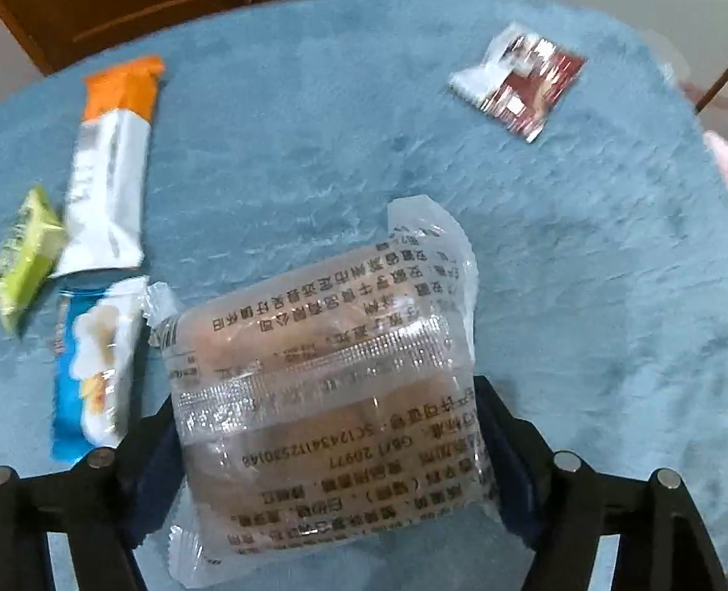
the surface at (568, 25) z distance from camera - 0.194 meters
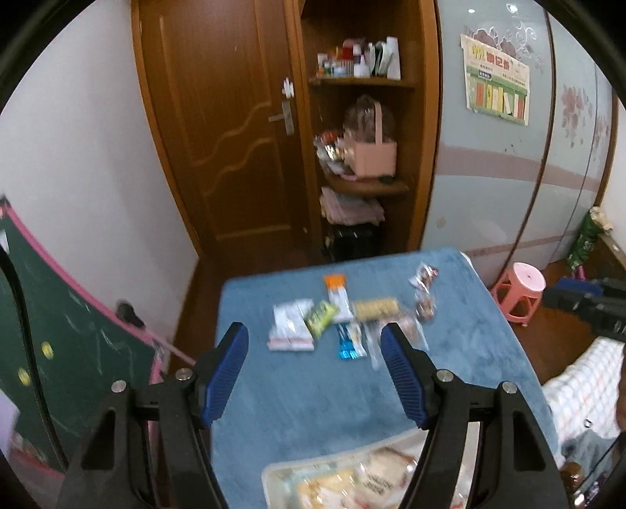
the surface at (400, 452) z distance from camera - 0.277 meters
